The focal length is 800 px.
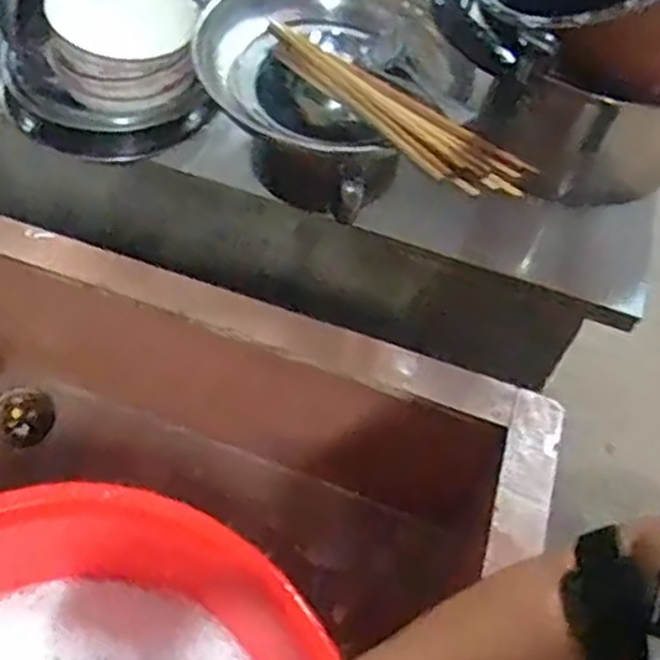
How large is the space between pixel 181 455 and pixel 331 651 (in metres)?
0.258

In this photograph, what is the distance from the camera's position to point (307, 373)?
619 mm

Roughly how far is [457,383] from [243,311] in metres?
0.168

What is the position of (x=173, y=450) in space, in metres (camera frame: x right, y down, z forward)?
(-0.150, 0.114, 0.767)

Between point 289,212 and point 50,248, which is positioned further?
point 289,212

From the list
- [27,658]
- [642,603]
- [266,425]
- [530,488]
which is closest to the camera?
[642,603]

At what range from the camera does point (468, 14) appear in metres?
0.625

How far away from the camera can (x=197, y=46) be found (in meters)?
0.596

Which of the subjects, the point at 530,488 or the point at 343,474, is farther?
the point at 343,474

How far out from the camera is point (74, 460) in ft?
2.450

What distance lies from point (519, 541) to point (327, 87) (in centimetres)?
34.7

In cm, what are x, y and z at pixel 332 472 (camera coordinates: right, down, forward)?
(0.0, 12.9, 75.8)

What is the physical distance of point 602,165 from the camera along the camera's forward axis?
2.288 feet

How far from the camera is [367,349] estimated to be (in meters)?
0.617

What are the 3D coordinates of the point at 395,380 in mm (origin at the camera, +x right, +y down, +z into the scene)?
(46, 36, 606)

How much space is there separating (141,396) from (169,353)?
113 millimetres

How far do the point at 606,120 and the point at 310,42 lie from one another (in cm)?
24.1

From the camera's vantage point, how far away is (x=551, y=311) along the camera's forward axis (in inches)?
27.64

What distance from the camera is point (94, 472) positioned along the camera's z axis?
748 millimetres

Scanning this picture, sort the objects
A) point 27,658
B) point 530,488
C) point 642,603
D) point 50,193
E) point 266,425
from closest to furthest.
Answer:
point 642,603 < point 530,488 < point 27,658 < point 266,425 < point 50,193

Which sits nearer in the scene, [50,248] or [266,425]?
[50,248]

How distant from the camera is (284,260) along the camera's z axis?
758 millimetres

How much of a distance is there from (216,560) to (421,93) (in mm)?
382
